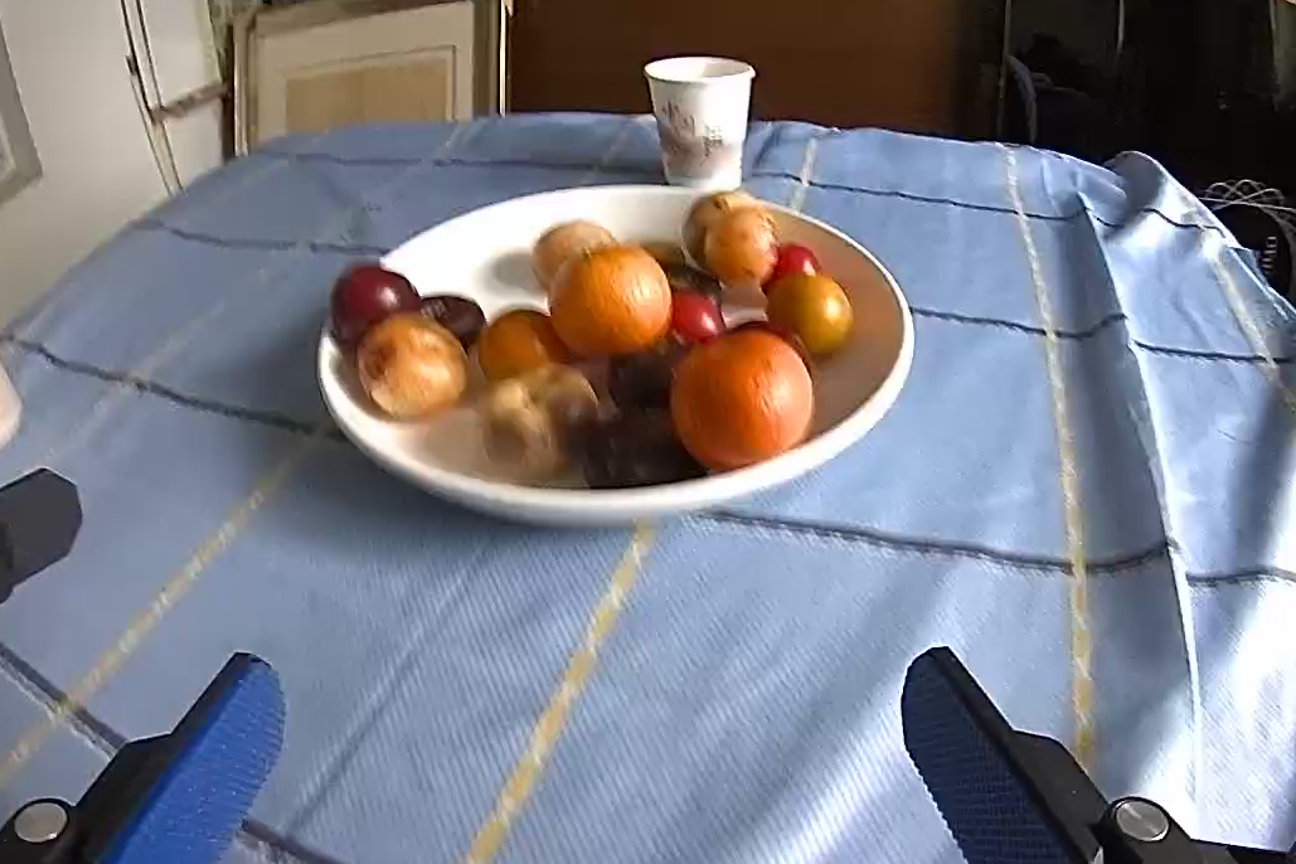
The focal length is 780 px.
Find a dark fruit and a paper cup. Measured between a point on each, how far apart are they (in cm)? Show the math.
Dark fruit: pixel (370, 295), depth ≈ 32.3 cm
Paper cup: pixel (699, 96), depth ≈ 46.7 cm
Difference across the image ≈ 23.1 cm
Depth difference = 46.7 - 32.3 = 14.4 cm
Total distance = √(difference across the image² + depth difference²) = √(23.1² + 14.4²) = 27.2 cm
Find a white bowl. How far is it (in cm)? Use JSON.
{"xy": [475, 255], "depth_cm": 40.7}
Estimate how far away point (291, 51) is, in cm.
137.3
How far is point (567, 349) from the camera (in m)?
0.302
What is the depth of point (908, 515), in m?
0.270
